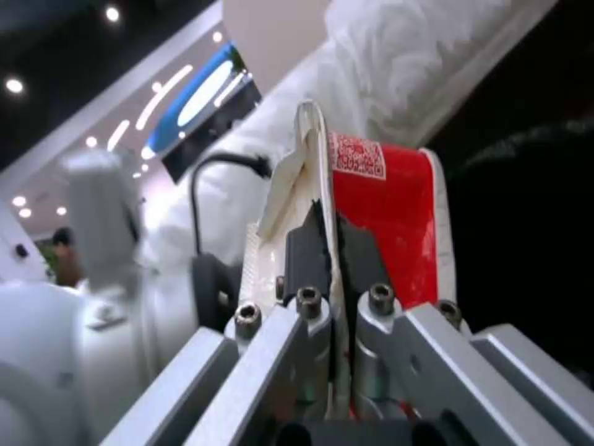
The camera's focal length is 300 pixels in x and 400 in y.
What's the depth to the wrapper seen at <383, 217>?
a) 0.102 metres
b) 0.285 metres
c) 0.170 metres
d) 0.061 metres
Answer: c
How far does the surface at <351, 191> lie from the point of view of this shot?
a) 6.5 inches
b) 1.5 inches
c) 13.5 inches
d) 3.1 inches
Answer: a
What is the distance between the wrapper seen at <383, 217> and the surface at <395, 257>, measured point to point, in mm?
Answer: 18 millimetres
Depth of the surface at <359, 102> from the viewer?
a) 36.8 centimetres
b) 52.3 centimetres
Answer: b
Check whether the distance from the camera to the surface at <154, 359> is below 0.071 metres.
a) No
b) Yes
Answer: a
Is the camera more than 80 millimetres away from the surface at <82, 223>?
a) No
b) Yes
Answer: b
